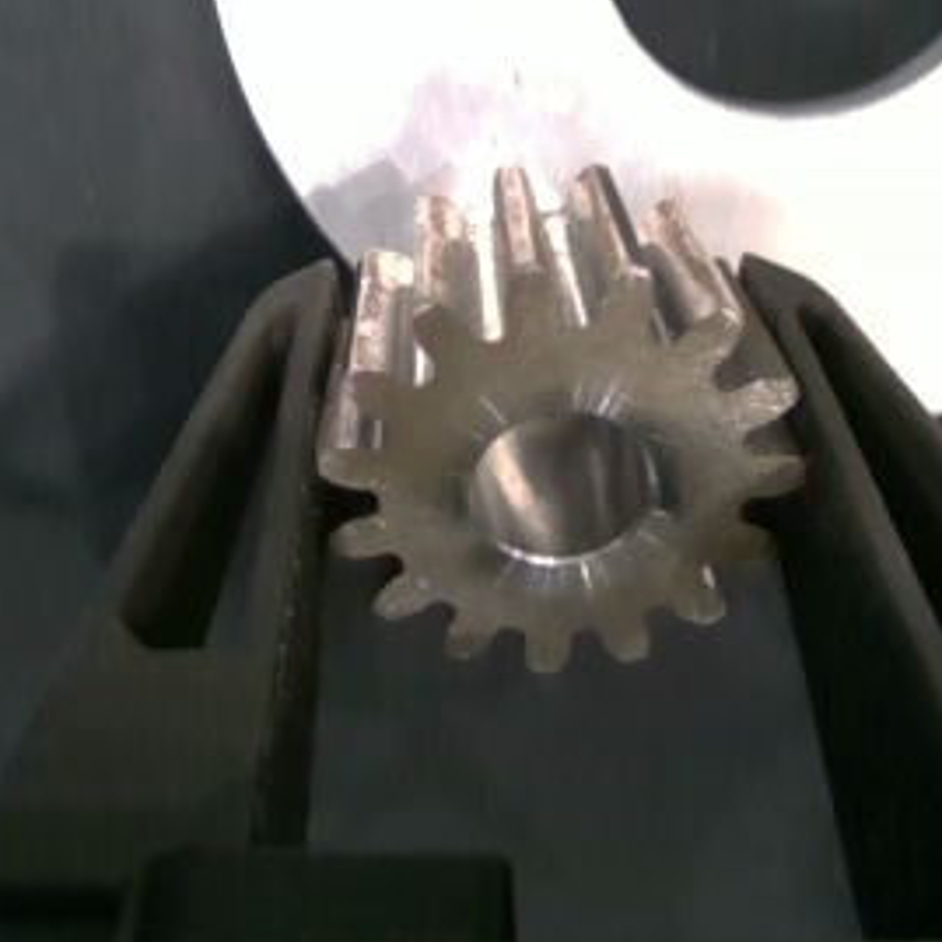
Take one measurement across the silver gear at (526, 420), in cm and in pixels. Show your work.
Real size ~ 4.0 cm
Edges: (321, 446), (793, 387)
Size in pixels = sqrt((793 - 321)**2 + (446 - 387)**2) = 476 px
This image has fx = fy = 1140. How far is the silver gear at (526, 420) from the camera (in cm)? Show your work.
Distance from the camera = focal length * real size / size in pixels = 1140 * 4.0 / 476 = 9.6 cm
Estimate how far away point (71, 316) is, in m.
0.151
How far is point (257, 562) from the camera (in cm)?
8.3
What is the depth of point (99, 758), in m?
0.068
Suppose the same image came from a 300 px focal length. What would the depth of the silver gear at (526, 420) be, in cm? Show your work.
Distance from the camera = focal length * real size / size in pixels = 300 * 4.0 / 476 = 2.5 cm
